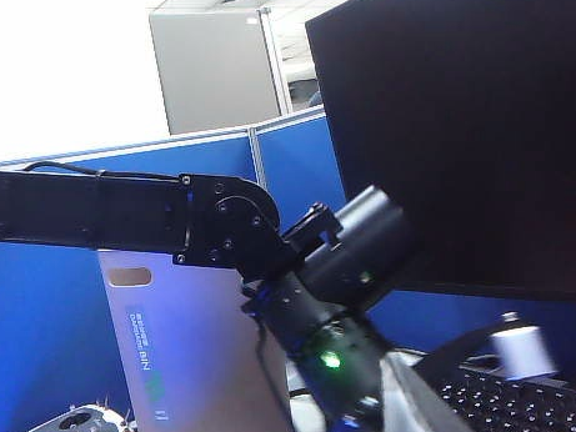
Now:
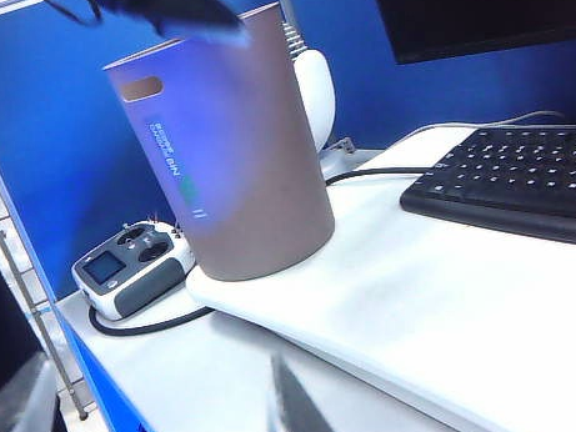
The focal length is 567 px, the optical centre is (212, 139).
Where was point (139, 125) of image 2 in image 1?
[118, 311]
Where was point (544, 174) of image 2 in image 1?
[499, 427]
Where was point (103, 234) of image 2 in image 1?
[45, 412]
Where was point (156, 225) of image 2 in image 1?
[105, 412]
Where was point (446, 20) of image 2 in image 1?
[415, 257]
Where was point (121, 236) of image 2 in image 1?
[65, 419]
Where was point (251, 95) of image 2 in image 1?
[233, 302]
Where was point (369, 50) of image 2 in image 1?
hidden
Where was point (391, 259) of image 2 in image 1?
out of view
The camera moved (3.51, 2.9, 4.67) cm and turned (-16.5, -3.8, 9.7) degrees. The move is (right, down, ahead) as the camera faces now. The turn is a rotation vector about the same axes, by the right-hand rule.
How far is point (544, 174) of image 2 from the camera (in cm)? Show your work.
Same point in image 1: (499, 427)
Lens distortion: small
With the camera's turn undone = (499, 427) rotated by (16.5, 3.8, -9.7) degrees = (550, 200)
Parallax in y = 200 - 174 = 26 px
Pixels from centre = 200 - 139 = 61 px
Depth = (focal length · move down - pixels from centre · move ahead) / parallax = (567 · 2.9 - 61 · 4.67) / 26 = (1644.3 - 284.87) / 26 = 1359.43 / 26 = 52.3 cm
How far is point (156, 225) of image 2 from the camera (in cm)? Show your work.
Same point in image 1: (105, 412)
Lens distortion: small
With the camera's turn undone = (105, 412) rotated by (16.5, 3.8, -9.7) degrees = (181, 240)
Parallax in x = 181 - 156 = 25 px
Pixels from centre = 181 - 212 = -31 px
Depth = (focal length · move right - pixels from centre · move ahead) / parallax = (567 · 3.51 - (-31) · 4.67) / 25 = (1990.17 - (-144.77)) / 25 = 2134.94 / 25 = 85.4 cm
